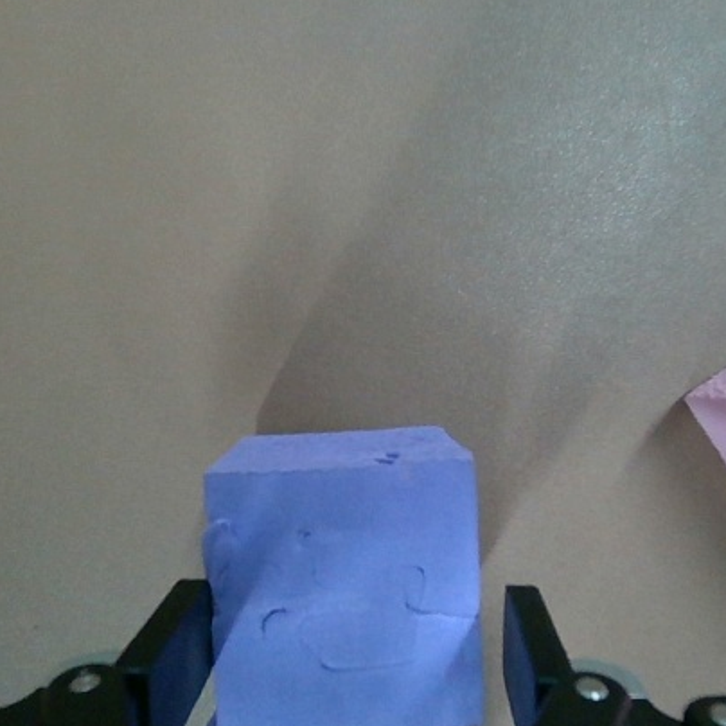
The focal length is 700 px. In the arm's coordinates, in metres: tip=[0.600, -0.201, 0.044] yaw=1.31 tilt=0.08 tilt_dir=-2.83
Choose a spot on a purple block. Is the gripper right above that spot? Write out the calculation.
Purple block: at (340, 601)
Going straight down, the gripper lands at: (357, 635)
Offset right in the picture ≈ -0.002 m
Offset up in the picture ≈ 0.014 m
Picture right, in the arm's axes = (cos(yaw), sin(yaw)) = (cos(1.31), sin(1.31)) = (0.258, 0.966)
Picture up, in the arm's axes = (-sin(yaw), cos(yaw)) = (-0.966, 0.258)
Move = offset right * picture right + offset up * picture up = -0.002 * (0.258, 0.966) + 0.014 * (-0.966, 0.258) = (-0.014, 0.002) m
Goal = tip + move = (0.600, -0.201) + (-0.014, 0.002) = (0.586, -0.199) m
Length of the move = sqrt((-0.014)^2 + 0.002^2) = 0.014 m
Lined up (within 0.02 m)? 0.014 < 0.02, so yes
